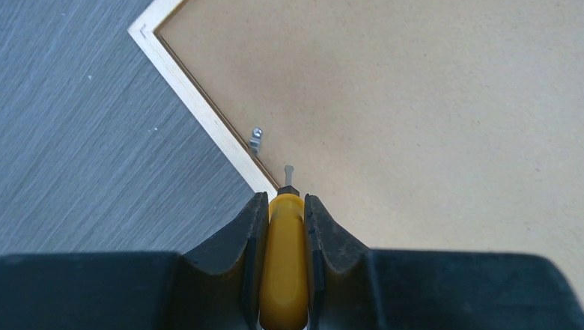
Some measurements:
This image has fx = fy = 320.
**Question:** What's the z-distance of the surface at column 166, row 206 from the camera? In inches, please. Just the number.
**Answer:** 11.1

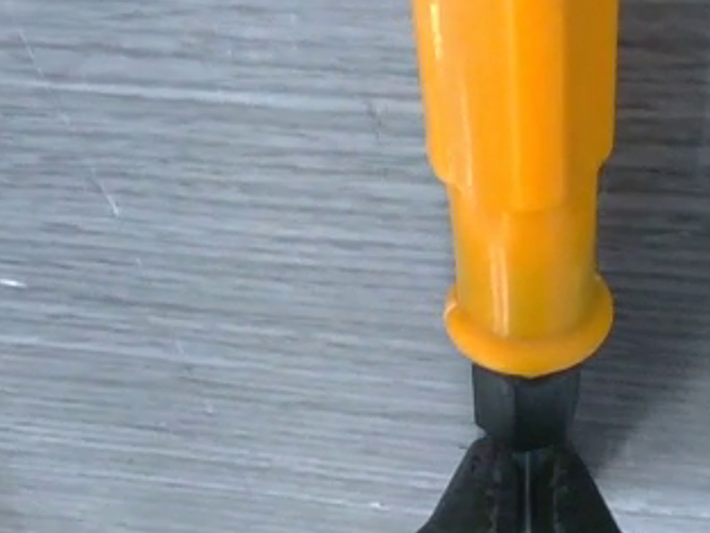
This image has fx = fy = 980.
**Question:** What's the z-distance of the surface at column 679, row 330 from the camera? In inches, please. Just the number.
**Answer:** 4.8

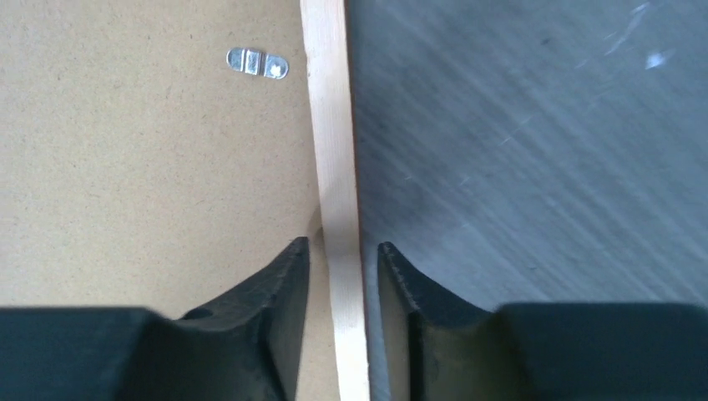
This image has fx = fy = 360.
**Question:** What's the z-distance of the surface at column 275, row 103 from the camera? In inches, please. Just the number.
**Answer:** 5.3

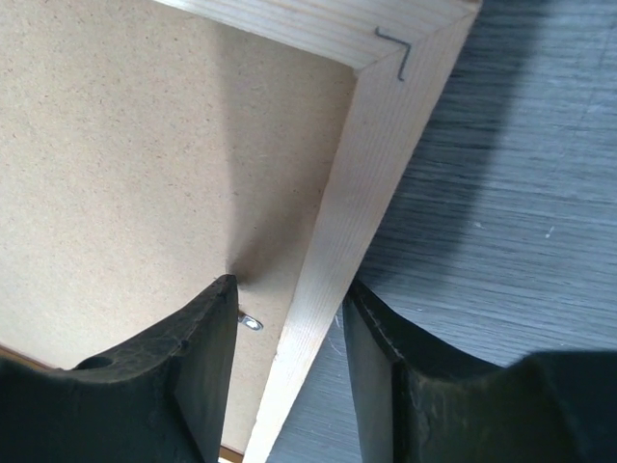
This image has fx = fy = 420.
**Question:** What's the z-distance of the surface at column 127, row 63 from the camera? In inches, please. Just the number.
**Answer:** 4.0

